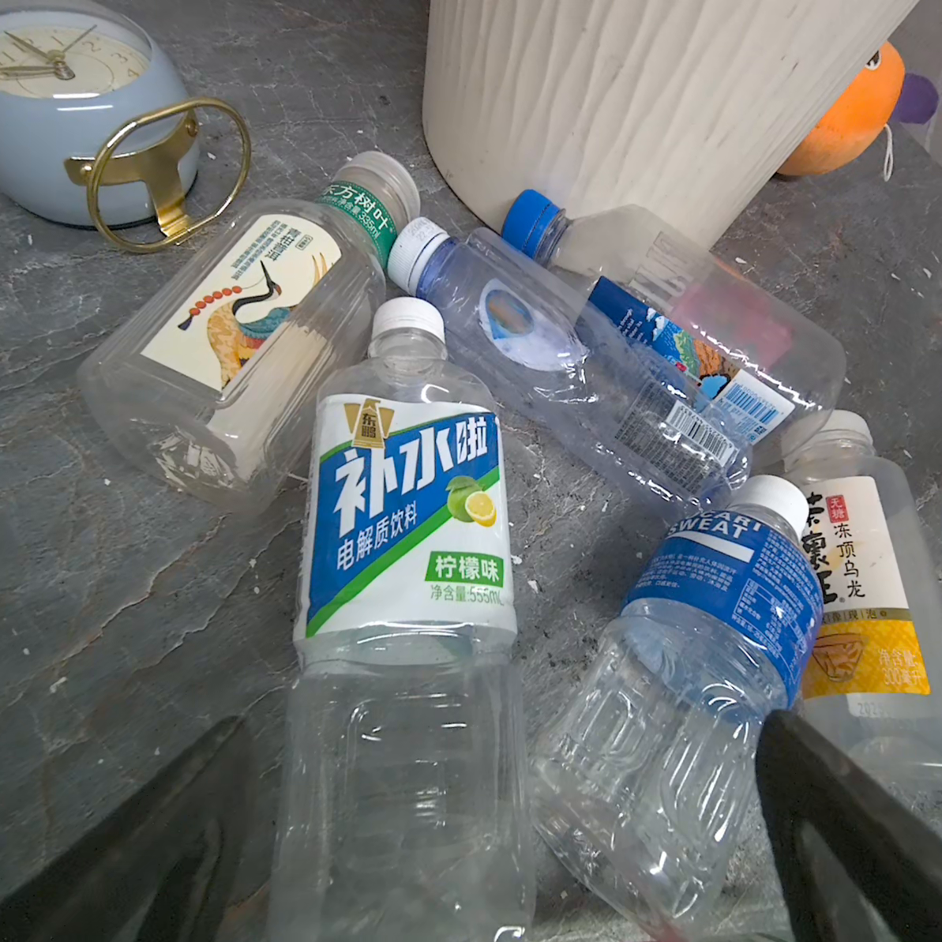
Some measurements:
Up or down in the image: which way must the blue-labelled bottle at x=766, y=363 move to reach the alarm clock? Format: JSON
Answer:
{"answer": "up"}
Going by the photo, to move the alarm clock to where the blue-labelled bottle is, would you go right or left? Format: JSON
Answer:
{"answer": "right"}
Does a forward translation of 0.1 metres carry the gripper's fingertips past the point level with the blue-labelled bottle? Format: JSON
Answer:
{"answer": false}
